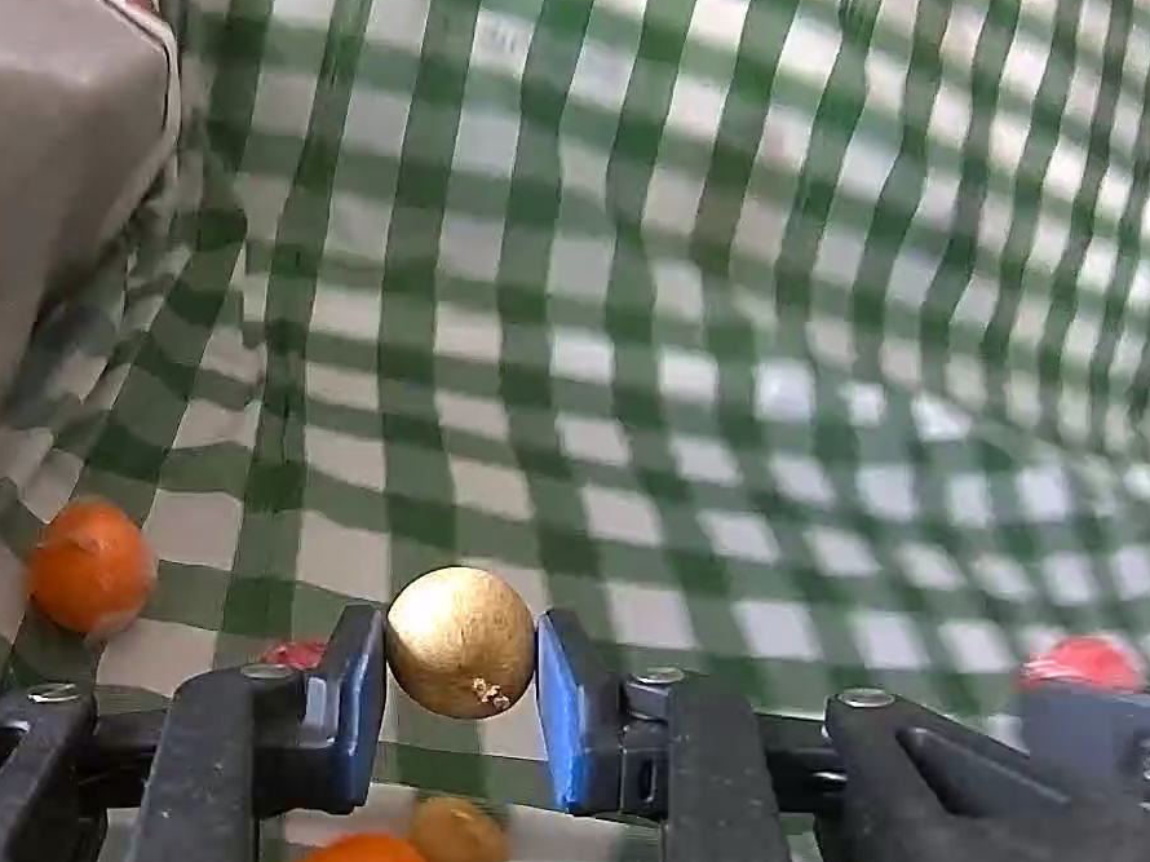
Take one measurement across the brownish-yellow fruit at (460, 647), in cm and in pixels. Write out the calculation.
Actual size ≈ 2.4 cm
Opposite edges: (460, 567), (460, 717)
Size in the image = 717 − 567 = 150 px
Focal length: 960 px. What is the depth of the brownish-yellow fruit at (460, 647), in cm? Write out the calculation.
Distance from the camera = focal length × actual size ÷ size in the image = 960 × 2.4 ÷ 150 = 15.4 cm
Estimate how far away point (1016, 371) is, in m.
0.610
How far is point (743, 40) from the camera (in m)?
0.519
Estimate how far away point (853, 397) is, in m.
0.521
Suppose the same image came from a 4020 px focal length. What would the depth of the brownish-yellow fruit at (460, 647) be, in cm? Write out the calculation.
Distance from the camera = focal length × actual size ÷ size in the image = 4020 × 2.4 ÷ 150 = 64.3 cm
